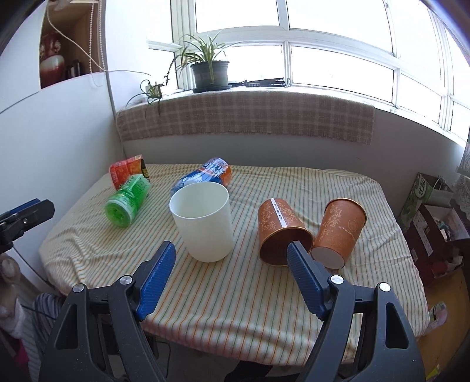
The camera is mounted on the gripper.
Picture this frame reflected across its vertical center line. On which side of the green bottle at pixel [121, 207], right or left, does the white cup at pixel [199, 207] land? left
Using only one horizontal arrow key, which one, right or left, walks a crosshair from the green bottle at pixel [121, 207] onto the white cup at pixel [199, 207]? right
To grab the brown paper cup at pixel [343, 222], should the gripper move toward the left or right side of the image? right
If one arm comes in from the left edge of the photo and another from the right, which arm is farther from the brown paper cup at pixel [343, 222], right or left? left
